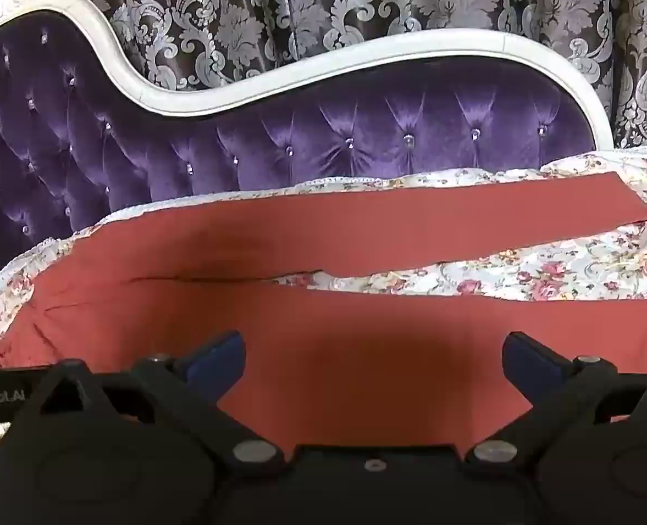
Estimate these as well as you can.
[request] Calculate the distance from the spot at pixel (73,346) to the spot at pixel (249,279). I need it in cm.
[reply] 21.5cm
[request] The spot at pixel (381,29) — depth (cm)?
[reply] 54.2cm
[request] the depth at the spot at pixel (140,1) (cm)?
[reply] 56.6cm
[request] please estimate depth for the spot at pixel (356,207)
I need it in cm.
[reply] 50.8cm
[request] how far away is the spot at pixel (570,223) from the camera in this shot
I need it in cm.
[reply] 38.4cm
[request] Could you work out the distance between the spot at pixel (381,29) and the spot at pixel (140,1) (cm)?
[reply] 43.4cm
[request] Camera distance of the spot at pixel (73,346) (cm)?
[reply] 38.0cm
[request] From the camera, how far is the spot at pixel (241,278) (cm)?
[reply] 42.5cm
